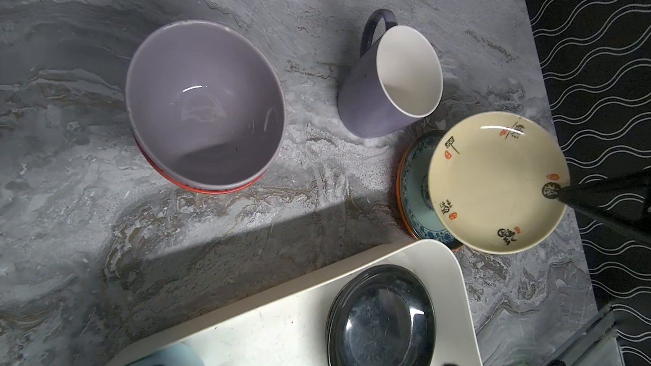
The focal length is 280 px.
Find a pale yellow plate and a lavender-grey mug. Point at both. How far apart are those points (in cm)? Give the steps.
Pale yellow plate: at (499, 175), depth ≈ 34.0 cm
Lavender-grey mug: at (403, 72), depth ≈ 32.9 cm
Gap in the image plane ≈ 16.2 cm
Depth gap = 34.0 - 32.9 = 1.1 cm
Straight-line distance = √(gap in the image plane² + depth gap²) = √(16.2² + 1.1²) = 16.2 cm
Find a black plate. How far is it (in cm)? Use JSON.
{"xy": [381, 325], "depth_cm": 32.8}
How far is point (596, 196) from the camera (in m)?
0.288
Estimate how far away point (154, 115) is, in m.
0.222
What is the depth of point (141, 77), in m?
0.199
